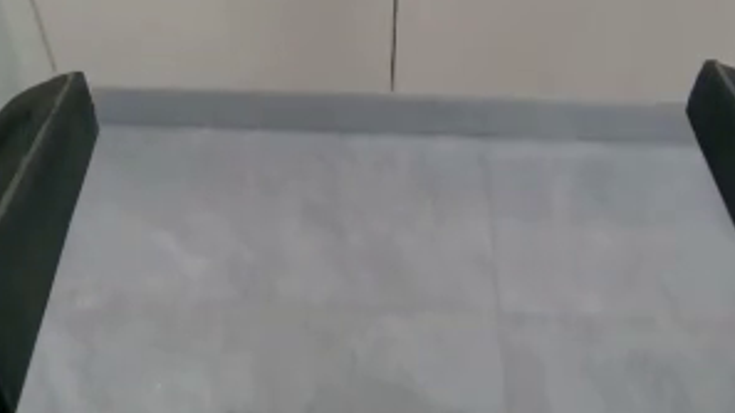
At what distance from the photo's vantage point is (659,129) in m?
1.02

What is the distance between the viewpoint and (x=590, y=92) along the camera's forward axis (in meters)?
0.92

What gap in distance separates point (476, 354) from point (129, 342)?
35.0 cm

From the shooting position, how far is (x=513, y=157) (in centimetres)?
101.7

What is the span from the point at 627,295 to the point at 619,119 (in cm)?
23.5

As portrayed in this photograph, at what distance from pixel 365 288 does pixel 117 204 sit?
310 millimetres

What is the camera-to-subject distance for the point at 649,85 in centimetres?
90.9

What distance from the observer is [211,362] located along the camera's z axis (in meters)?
0.81

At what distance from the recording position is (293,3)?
83.4 centimetres

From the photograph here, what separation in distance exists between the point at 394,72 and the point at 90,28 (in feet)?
1.12

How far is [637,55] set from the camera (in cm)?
87.8

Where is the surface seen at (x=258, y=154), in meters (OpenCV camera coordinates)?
(-0.139, -0.067, 1.006)

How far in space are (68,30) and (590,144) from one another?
0.65 meters

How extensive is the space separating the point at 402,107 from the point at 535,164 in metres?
0.18

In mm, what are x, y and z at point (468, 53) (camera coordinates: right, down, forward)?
(111, -171, 883)

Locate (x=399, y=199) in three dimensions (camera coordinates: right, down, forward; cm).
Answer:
(3.6, -1.1, 96.2)

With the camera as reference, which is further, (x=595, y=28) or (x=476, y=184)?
(x=476, y=184)

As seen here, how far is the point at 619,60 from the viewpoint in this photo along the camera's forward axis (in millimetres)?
885

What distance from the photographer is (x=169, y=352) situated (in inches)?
32.21

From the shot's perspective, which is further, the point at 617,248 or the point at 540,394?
the point at 617,248
